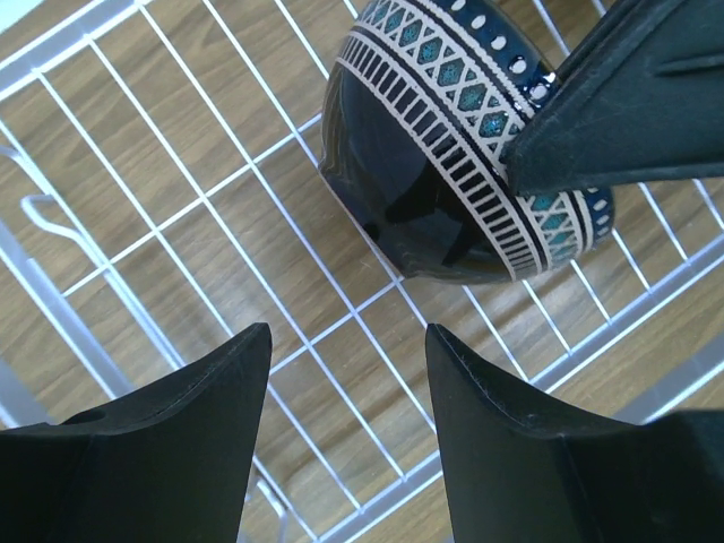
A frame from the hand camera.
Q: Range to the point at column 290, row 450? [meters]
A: 0.262 meters
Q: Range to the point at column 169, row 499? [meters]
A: 0.074 meters
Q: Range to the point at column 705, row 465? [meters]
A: 0.032 meters
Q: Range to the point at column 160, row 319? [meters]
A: 0.250 meters
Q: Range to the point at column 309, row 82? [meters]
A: 0.247 meters
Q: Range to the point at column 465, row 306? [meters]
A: 0.266 meters
